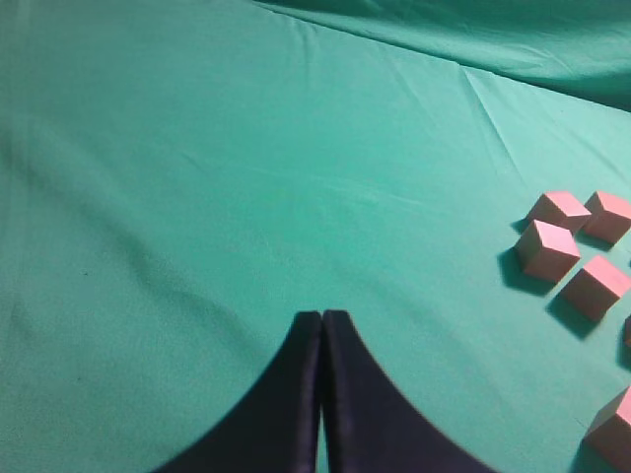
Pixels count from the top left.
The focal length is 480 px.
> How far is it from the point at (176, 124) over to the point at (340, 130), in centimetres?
About 15.1 cm apart.
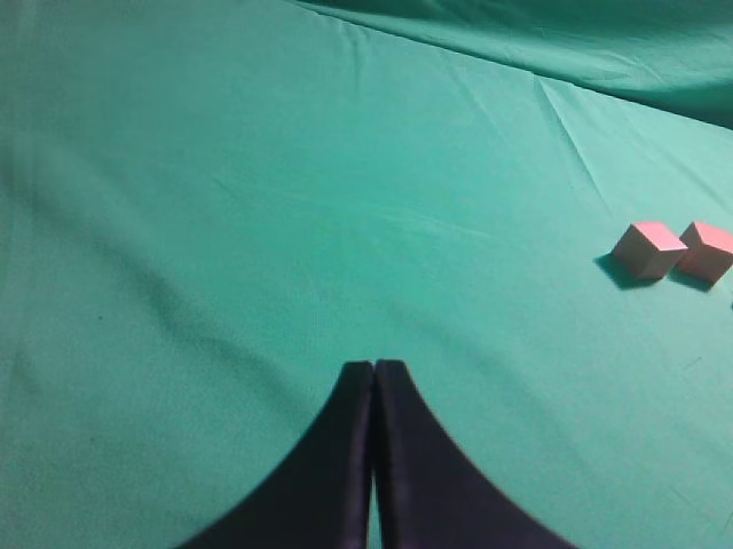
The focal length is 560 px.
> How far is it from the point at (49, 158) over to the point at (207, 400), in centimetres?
About 21.0 cm apart.
